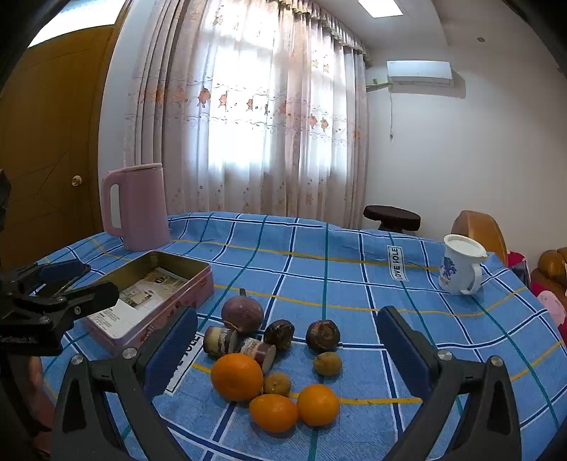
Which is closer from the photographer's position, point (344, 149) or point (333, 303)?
point (333, 303)

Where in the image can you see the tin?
[159,294]

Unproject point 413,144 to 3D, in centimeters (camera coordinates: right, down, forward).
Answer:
(144.5, -113.3, 198.2)

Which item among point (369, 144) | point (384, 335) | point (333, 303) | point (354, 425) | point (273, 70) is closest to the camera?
point (384, 335)

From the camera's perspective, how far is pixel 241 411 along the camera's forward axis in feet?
0.493

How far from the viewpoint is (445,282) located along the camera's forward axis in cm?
34.5

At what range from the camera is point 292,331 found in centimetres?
22.9

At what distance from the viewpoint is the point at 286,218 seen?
0.540m

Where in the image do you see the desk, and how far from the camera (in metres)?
(319,248), 0.474 metres

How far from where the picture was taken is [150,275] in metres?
0.353

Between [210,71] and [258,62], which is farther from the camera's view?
[258,62]

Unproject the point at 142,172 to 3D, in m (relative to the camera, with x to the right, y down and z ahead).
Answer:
(-0.344, -0.171, 0.419)

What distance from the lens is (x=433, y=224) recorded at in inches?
80.21

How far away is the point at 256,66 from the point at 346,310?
1.582m

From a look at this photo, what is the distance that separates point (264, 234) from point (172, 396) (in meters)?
0.404

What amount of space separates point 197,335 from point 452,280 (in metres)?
0.444

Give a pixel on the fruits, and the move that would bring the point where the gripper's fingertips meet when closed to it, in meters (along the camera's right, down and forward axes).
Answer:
(277, 383), offset (-0.009, 0.090, 0.038)

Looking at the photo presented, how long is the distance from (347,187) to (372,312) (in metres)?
2.106

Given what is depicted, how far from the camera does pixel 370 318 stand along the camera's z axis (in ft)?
0.925

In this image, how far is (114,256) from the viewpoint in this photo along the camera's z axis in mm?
418
